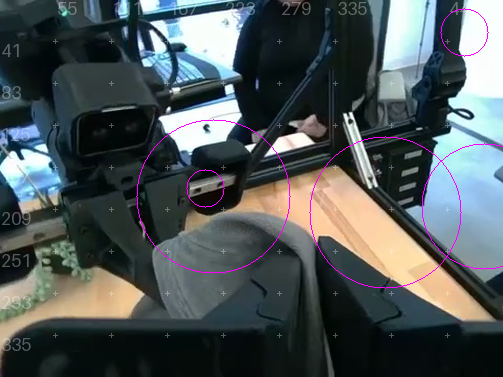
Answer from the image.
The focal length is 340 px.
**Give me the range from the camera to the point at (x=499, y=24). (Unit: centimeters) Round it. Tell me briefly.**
Maybe 224 cm.

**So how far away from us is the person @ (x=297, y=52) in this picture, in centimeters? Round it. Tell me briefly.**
Maybe 100 cm.

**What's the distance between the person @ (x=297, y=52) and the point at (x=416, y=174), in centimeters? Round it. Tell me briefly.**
Around 51 cm, point to point.

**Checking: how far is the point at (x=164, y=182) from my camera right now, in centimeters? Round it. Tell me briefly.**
Looks like 24 cm.

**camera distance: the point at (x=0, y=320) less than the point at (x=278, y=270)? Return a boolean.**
false

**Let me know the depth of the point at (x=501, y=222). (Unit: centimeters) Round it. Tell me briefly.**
It's about 138 cm away.

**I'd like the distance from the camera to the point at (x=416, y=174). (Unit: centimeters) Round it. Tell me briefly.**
Roughly 75 cm.

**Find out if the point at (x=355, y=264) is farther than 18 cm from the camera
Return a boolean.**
false

